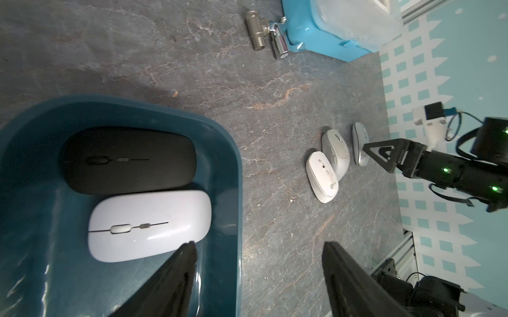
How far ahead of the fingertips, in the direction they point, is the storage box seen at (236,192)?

0.090 m.

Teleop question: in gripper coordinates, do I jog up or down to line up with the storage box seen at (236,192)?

Down.

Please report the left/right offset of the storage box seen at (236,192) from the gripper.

Left by 0.021 m.

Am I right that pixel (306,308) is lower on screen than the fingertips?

Yes.

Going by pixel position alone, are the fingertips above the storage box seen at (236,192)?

No.

